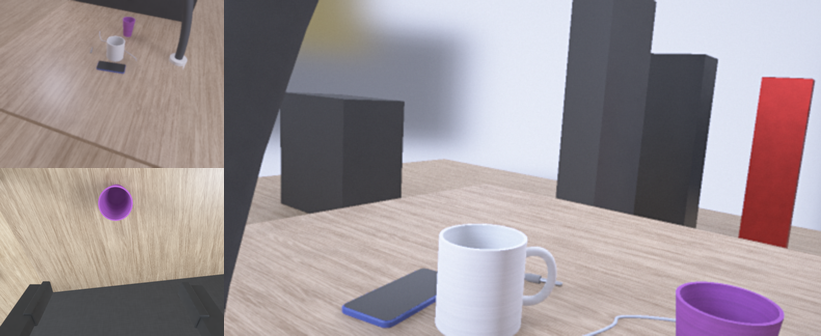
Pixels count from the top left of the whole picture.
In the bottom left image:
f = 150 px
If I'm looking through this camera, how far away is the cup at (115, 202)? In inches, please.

It's 16.5 in away.

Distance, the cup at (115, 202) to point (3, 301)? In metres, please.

My estimate is 2.161 m.

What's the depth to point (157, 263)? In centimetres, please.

Around 52.7 cm.

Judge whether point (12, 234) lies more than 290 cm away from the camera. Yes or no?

no

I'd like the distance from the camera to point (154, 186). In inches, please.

The camera is 15.6 in from point (154, 186).

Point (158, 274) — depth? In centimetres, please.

About 55.4 cm from the camera.

